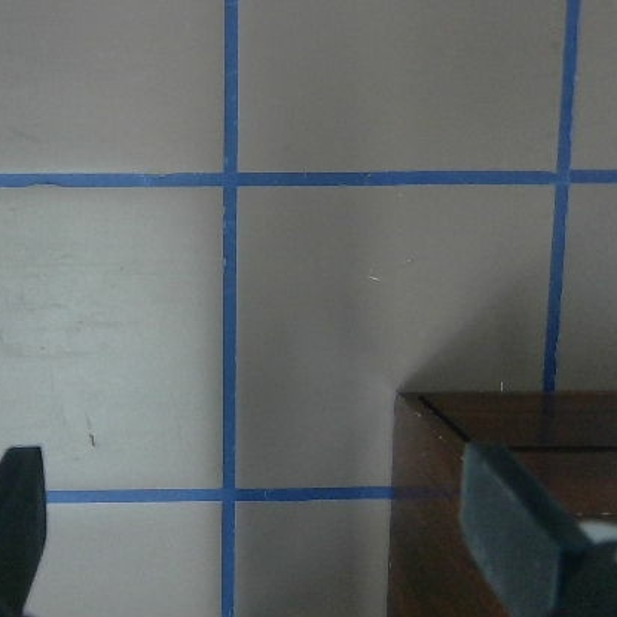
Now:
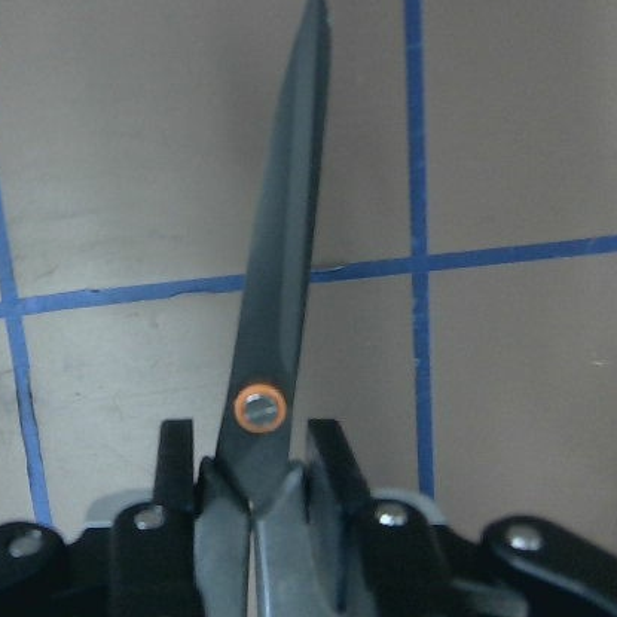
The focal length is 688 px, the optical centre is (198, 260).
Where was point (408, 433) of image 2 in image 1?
[214, 322]
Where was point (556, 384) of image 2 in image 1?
[338, 292]
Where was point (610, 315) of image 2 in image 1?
[383, 238]
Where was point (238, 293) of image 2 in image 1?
[81, 189]
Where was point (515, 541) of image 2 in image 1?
on the gripper
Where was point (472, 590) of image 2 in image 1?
on the gripper
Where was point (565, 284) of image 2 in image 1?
[347, 208]
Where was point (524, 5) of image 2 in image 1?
out of view
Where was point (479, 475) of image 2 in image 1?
[272, 365]
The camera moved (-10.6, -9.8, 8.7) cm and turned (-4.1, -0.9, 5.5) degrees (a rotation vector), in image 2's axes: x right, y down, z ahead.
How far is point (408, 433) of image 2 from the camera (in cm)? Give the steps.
Same point in image 1: (214, 322)
Lens distortion: small
With the camera's turn undone = (214, 322) rotated by (4.1, 0.9, -5.5) degrees = (228, 270)
Parallax in x = 228 - 408 = -180 px
Pixels from centre = 228 - 198 = 30 px
Depth = (focal length × move right - pixels from centre × move ahead) / parallax = (688 × (-10.6) - 30 × 8.7) / (-180) = (-7292.8 - 261) / (-180) = -7553.8 / (-180) = 42.0 cm
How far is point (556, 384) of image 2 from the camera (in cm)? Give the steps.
Same point in image 1: (338, 292)
Lens distortion: small
With the camera's turn undone = (338, 292) rotated by (4.1, 0.9, -5.5) degrees = (349, 229)
Parallax in x = 349 - 556 = -207 px
Pixels from centre = 349 - 198 = 151 px
Depth = (focal length × move right - pixels from centre × move ahead) / parallax = (688 × (-10.6) - 151 × 8.7) / (-207) = (-7292.8 - 1313.7) / (-207) = -8606.5 / (-207) = 41.6 cm
